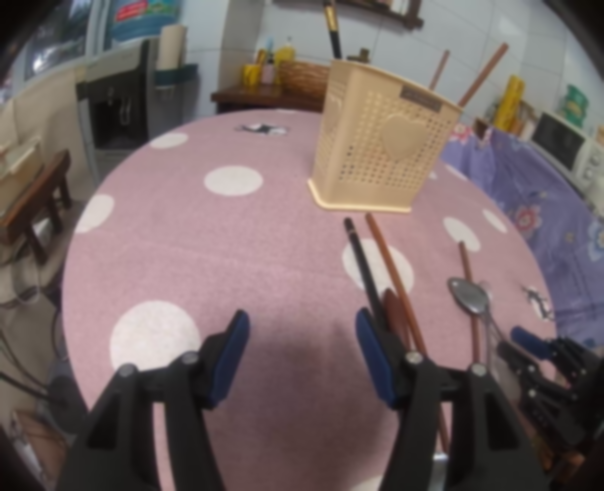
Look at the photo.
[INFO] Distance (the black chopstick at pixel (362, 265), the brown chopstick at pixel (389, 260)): 2.9 cm
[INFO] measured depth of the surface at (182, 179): 24.4 cm
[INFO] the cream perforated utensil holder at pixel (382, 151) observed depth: 20.1 cm
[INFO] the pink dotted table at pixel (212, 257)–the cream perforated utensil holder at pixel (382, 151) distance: 18.3 cm
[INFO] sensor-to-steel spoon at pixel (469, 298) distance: 18.4 cm
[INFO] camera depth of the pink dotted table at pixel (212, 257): 17.7 cm
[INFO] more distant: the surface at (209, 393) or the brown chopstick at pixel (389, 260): the brown chopstick at pixel (389, 260)
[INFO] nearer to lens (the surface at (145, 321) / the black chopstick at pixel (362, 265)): the surface at (145, 321)
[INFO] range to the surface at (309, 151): 34.6 cm
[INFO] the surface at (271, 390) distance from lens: 11.9 cm
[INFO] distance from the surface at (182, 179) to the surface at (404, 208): 28.0 cm
